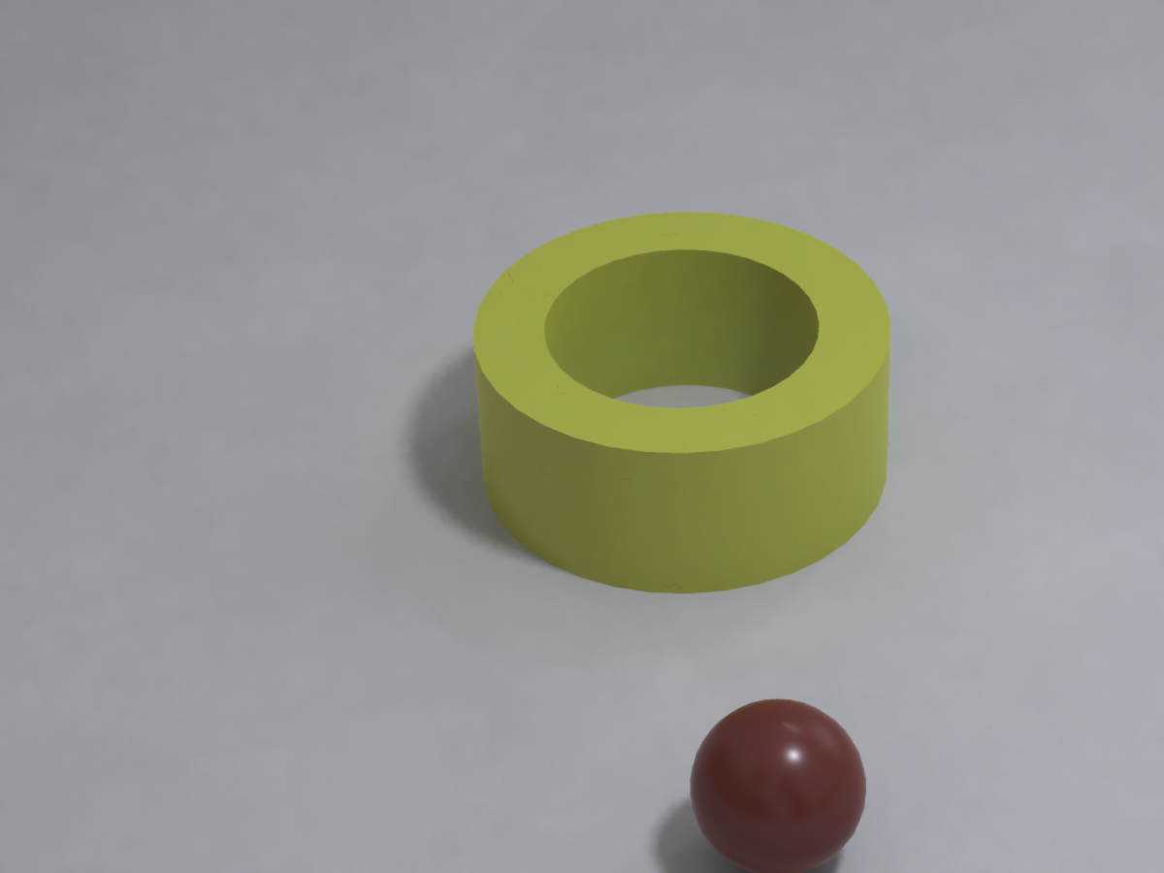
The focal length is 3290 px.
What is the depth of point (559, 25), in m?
1.140
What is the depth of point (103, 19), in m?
1.154
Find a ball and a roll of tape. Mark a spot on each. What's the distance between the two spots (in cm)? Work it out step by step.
Ball: at (778, 787), depth ~ 77.9 cm
Roll of tape: at (691, 465), depth ~ 86.7 cm
Difference across the image ~ 7.7 cm
Depth difference = 86.7 - 77.9 = 8.8 cm
Distance = sqrt(difference across the image**2 + depth difference**2) = sqrt(7.7**2 + 8.8**2) = 11.7 cm
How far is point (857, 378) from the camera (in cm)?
88.8
